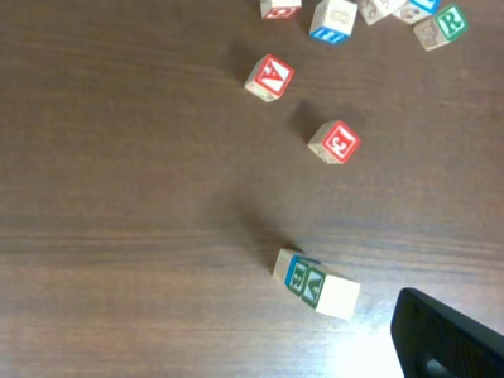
[request] Robot, is the red-lettered cube at column 272, row 75 under 600 mm from your finger tips?
[reply] yes
